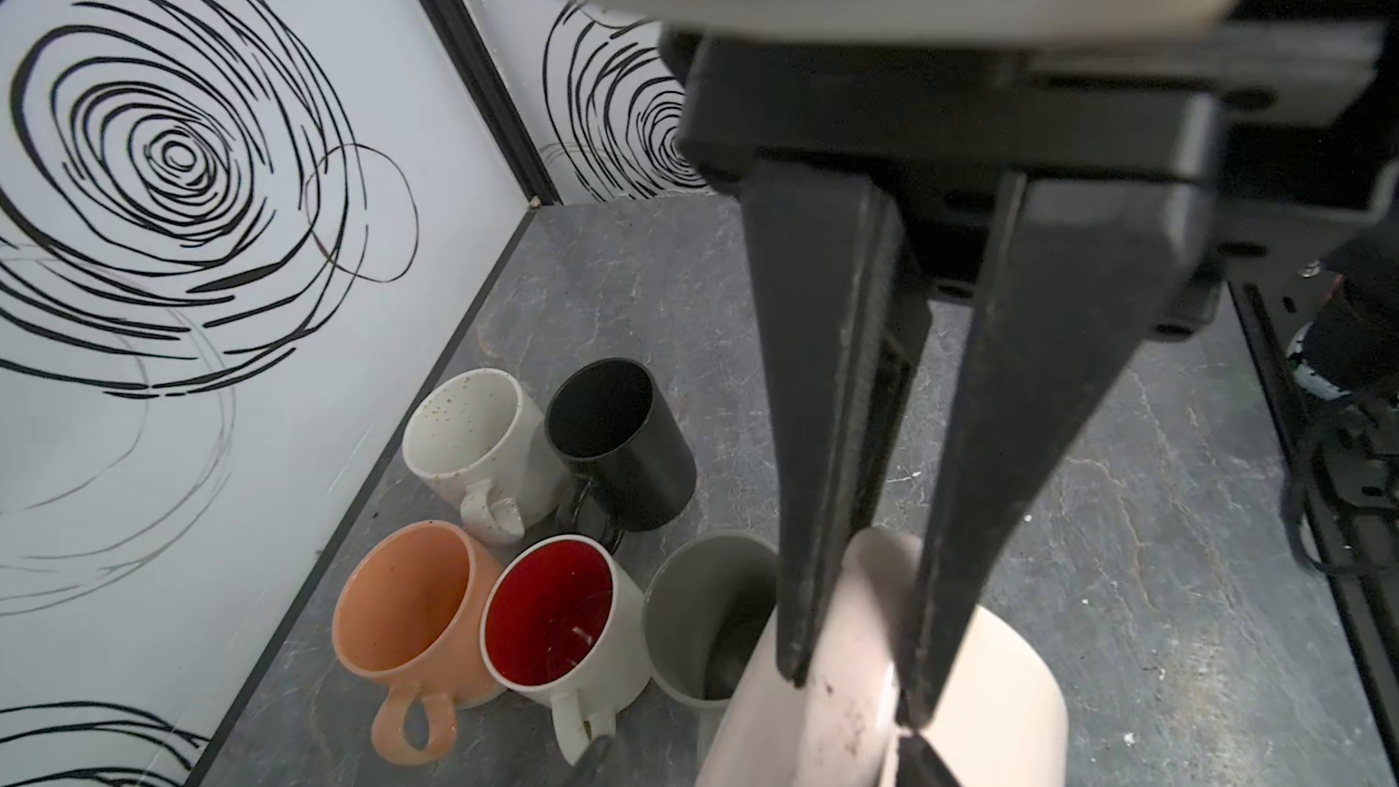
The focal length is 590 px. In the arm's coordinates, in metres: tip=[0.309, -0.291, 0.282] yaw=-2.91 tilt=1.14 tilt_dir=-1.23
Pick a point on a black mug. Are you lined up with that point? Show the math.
Black mug: pixel (611, 424)
Where the gripper would land if lowered straight down: (759, 764)
Error right in the picture ≈ -0.161 m
Error up in the picture ≈ 0.249 m
Picture right, in the arm's axes = (cos(yaw), sin(yaw)) = (cos(-2.91), sin(-2.91)) = (-0.973, -0.230)
Picture up, in the arm's axes = (-sin(yaw), cos(yaw)) = (0.230, -0.973)
Move = error right × picture right + error up × picture up = -0.161 × (-0.973, -0.230) + 0.249 × (0.230, -0.973) = (0.214, -0.205) m
New position = tip + move = (0.309, -0.291) + (0.214, -0.205) = (0.523, -0.496) m
Distance to move = √(0.214² + (-0.205)²) = 0.296 m
Lined up (within 0.02 m)? 0.296 ≥ 0.02, so no
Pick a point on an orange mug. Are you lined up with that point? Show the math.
Orange mug: pixel (410, 605)
Where the gripper would land if lowered straight down: (759, 764)
Error right in the picture ≈ -0.284 m
Error up in the picture ≈ 0.132 m
Picture right, in the arm's axes = (cos(yaw), sin(yaw)) = (cos(-2.91), sin(-2.91)) = (-0.973, -0.230)
Picture up, in the arm's axes = (-sin(yaw), cos(yaw)) = (0.230, -0.973)
Move = error right × picture right + error up × picture up = -0.284 × (-0.973, -0.230) + 0.132 × (0.230, -0.973) = (0.307, -0.063) m
New position = tip + move = (0.309, -0.291) + (0.307, -0.063) = (0.616, -0.354) m
Distance to move = √(0.307² + (-0.063)²) = 0.313 m
Lined up (within 0.02 m)? 0.313 ≥ 0.02, so no
